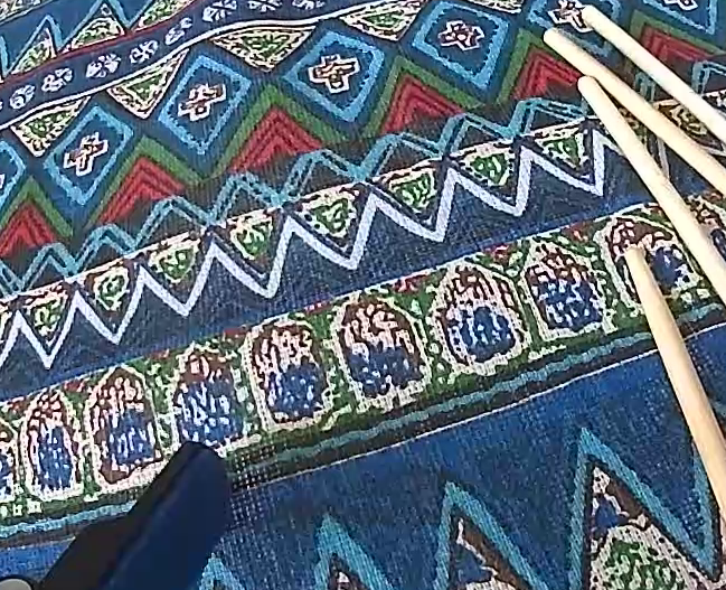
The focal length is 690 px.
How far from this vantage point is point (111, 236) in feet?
0.52

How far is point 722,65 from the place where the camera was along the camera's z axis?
0.528 feet

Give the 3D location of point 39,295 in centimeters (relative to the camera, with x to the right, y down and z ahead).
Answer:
(-7.9, 0.1, 15.4)

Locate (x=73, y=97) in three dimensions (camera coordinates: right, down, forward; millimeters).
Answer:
(-93, -59, 196)

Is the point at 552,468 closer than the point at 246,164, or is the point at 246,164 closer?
the point at 552,468

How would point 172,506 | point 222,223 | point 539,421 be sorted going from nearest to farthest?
point 172,506, point 539,421, point 222,223

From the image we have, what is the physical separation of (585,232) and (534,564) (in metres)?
0.07

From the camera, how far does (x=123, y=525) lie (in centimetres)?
9.0

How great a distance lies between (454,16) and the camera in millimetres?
185

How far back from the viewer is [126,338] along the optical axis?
5.60 inches

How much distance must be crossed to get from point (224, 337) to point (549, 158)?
0.268ft

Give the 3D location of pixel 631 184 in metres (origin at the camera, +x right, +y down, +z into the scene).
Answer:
(0.059, -0.024, 0.142)

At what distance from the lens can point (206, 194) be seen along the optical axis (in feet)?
0.52

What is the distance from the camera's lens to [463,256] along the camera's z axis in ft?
0.45

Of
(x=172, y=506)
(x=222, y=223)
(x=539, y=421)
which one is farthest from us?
(x=222, y=223)

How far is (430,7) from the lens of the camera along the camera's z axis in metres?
0.19

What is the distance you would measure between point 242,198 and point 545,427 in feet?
0.28

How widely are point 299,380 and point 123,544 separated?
5.2 centimetres

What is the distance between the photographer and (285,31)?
7.58 inches

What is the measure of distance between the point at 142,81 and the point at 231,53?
3.0 cm

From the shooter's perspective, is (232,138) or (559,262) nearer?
(559,262)

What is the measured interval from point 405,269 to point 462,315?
16 mm

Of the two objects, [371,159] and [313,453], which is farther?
[371,159]
